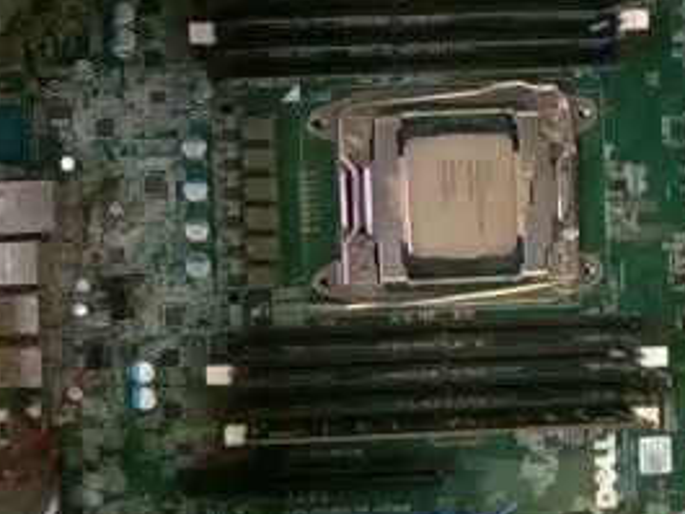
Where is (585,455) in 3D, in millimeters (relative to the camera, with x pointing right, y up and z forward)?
(85, -70, 374)

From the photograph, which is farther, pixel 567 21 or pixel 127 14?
pixel 567 21

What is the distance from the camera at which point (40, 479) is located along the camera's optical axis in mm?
321

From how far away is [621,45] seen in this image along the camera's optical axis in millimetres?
367

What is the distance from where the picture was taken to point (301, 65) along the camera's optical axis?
359mm

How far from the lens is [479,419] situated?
0.362 m

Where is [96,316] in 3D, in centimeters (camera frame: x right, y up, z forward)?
(-8.6, -2.1, 34.9)

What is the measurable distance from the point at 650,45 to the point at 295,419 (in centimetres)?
18.1

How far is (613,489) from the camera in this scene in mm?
374

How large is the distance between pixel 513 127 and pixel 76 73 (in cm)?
15.4

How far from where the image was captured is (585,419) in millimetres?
364

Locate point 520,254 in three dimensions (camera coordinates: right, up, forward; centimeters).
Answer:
(6.1, 0.1, 36.4)

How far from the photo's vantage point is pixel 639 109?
374 mm

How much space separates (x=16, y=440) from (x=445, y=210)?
0.544 ft

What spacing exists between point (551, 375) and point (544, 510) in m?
0.048

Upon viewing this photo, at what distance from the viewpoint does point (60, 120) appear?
34.9cm

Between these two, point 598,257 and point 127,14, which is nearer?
point 127,14

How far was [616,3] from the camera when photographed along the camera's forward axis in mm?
367

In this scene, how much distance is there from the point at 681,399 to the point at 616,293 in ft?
0.144

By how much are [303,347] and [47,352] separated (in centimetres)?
8.9
